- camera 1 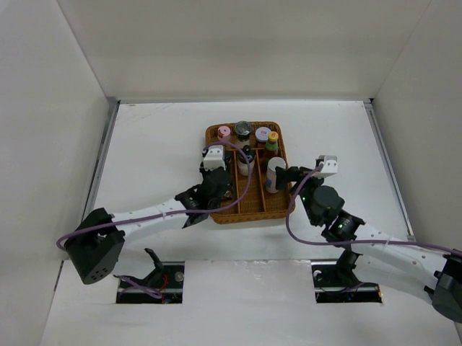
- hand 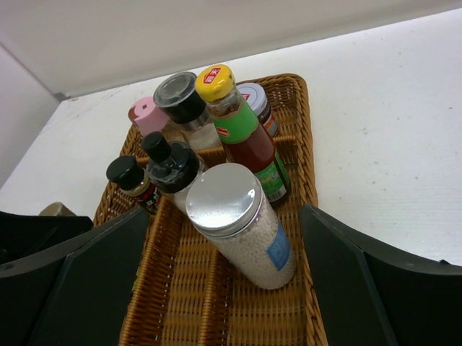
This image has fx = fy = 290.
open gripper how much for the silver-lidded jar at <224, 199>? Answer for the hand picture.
Roughly 2.1 inches
